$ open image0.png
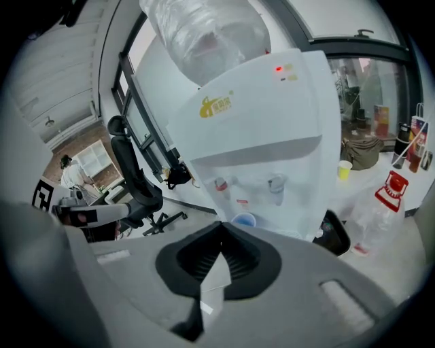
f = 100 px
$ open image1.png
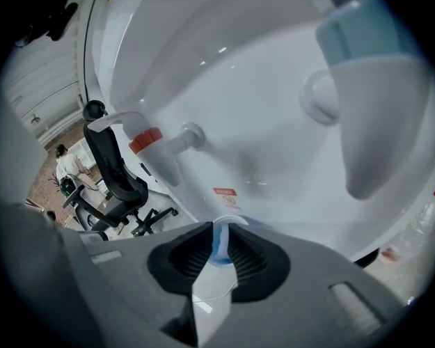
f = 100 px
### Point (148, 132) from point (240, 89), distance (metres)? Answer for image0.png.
It comes to 1.816 m.

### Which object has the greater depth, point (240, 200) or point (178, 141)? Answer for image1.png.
Point (240, 200), by depth.

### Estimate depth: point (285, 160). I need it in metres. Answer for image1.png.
Roughly 0.067 m from the viewpoint.

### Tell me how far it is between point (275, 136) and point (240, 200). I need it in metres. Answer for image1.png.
Estimated: 0.086 m.

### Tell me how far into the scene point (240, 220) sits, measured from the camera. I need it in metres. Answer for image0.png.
I'd estimate 0.295 m.

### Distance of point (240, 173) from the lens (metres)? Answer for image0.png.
Somewhere near 0.227 m.

